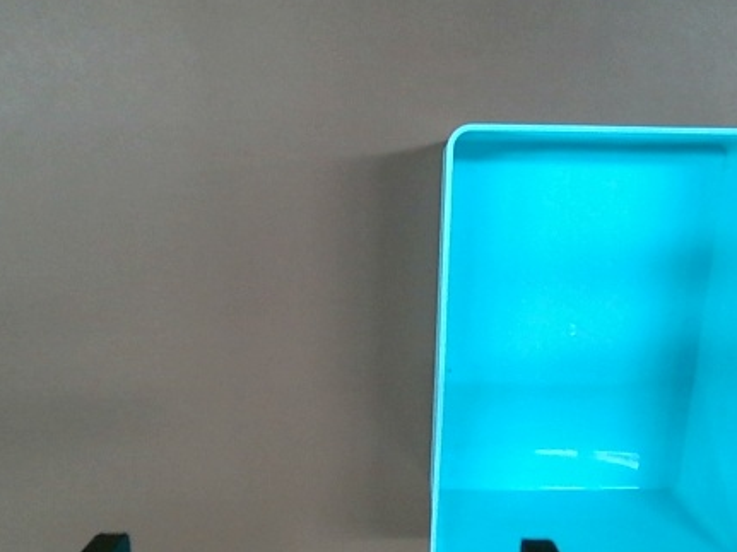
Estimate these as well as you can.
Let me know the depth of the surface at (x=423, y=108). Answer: 19.7 inches.
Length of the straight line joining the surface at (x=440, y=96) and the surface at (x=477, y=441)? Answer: 11.3 inches.
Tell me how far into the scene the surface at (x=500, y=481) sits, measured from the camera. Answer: 22.4 inches.
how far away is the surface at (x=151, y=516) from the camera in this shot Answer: 22.7 inches.
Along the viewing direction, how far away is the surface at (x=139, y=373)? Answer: 21.5 inches.
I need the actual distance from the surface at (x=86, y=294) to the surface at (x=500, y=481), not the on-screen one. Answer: 15.0 inches.
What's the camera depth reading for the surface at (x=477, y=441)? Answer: 22.1 inches.
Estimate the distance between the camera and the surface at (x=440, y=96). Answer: 19.6 inches.
